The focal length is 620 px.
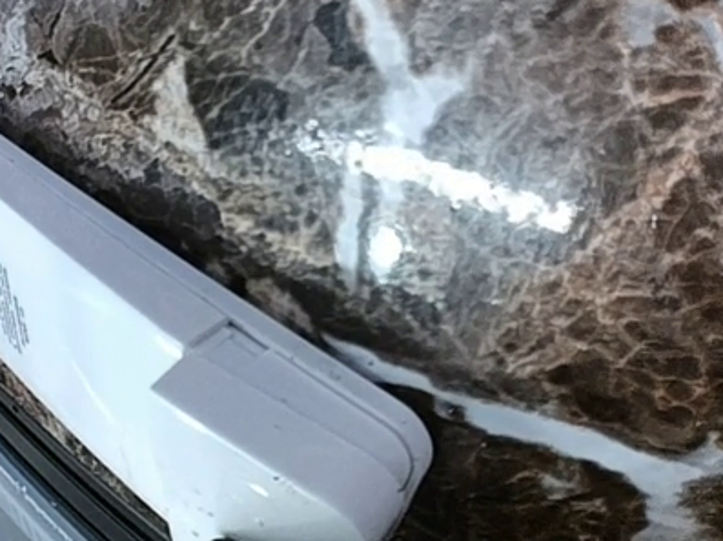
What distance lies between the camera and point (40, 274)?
0.332ft

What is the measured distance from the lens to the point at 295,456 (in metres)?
0.08

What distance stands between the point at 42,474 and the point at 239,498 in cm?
17.7

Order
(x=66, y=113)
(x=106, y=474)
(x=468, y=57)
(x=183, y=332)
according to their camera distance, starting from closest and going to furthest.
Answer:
(x=468, y=57), (x=183, y=332), (x=66, y=113), (x=106, y=474)

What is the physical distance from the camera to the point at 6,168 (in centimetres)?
10.9

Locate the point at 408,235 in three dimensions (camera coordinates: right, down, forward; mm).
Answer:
(6, -4, 76)

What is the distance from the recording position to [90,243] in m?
0.10

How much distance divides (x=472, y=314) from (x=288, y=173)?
31mm

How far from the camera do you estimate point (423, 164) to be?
0.233ft

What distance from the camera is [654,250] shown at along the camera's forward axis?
0.06 m

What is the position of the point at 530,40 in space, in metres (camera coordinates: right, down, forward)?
(0.017, -0.023, 0.058)

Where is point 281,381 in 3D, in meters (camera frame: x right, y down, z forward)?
(-0.011, 0.015, 0.084)

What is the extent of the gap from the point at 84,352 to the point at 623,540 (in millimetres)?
92

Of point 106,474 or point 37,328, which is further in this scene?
point 106,474

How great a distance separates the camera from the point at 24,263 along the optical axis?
10.4cm

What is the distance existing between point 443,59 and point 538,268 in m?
0.03

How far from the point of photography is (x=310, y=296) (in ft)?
0.29

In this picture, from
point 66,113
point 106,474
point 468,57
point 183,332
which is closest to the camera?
point 468,57

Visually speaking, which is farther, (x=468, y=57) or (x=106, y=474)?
(x=106, y=474)

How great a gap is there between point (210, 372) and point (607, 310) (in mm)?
52

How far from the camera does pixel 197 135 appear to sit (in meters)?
0.09
